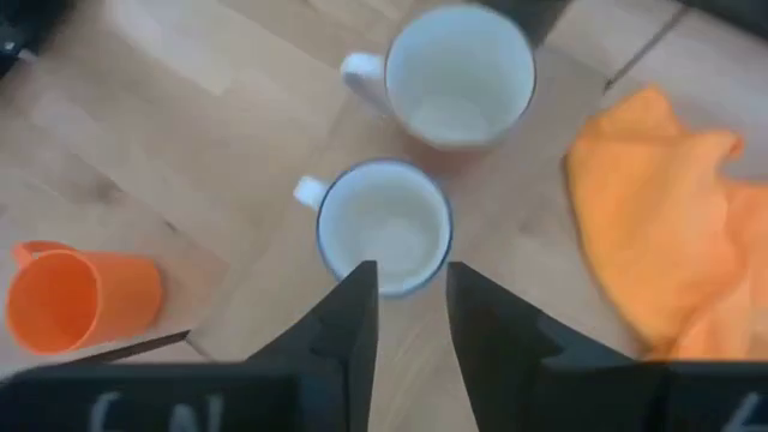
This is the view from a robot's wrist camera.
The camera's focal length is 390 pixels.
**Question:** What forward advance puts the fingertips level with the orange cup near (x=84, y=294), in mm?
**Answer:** 225 millimeters

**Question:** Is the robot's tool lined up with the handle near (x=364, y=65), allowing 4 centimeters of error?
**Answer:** no

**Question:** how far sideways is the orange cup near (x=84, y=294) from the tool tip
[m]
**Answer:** 0.30 meters to the left

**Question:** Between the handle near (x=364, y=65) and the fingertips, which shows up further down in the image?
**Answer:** the fingertips

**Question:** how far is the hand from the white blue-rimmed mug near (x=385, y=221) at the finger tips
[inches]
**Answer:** 6 inches

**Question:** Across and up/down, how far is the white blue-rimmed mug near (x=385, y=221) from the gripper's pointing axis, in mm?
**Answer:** 9 millimeters to the left and 36 millimeters down

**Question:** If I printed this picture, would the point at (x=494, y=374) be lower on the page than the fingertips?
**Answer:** yes

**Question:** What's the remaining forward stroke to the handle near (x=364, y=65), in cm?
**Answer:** 19 centimeters

